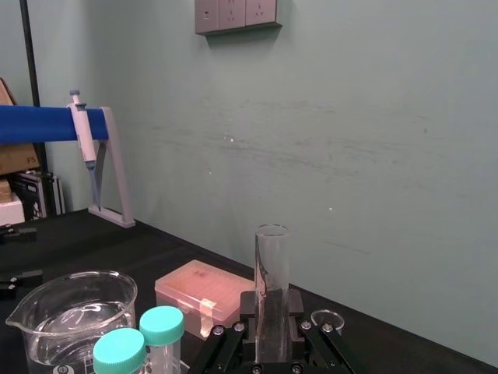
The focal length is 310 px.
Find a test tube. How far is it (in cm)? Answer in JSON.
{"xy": [161, 323], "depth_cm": 24.0}
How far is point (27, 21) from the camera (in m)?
0.953
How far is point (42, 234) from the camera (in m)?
0.669
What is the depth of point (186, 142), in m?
1.021
